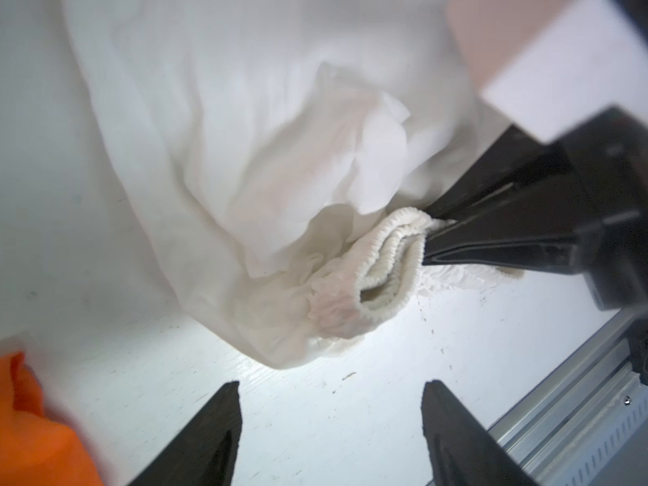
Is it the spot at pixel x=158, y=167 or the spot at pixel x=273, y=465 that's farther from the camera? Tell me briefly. It's the spot at pixel x=273, y=465.
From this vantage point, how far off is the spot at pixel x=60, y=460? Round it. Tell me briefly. That's 13 centimetres.
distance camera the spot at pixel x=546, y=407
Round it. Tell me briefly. Looks like 25 centimetres.
